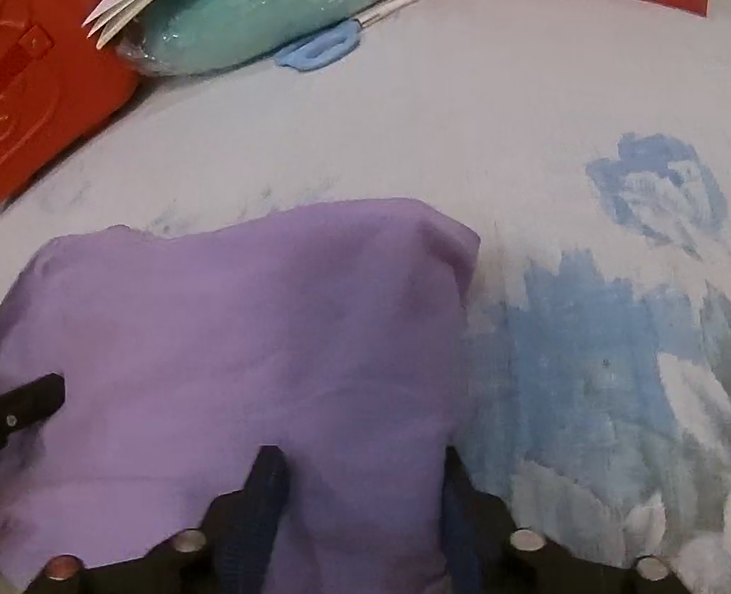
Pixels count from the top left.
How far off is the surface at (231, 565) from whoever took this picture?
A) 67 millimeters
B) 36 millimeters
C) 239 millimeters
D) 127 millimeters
A
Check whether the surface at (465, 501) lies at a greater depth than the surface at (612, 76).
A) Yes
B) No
B
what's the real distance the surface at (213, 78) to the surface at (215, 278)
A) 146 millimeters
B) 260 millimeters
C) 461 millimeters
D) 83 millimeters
B
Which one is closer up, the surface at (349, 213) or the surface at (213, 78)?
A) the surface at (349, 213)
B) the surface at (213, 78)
A
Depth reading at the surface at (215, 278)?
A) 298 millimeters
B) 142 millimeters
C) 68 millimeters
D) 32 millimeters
B
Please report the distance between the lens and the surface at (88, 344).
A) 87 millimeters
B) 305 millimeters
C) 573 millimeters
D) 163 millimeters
D
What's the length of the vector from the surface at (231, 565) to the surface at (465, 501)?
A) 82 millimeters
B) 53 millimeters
B
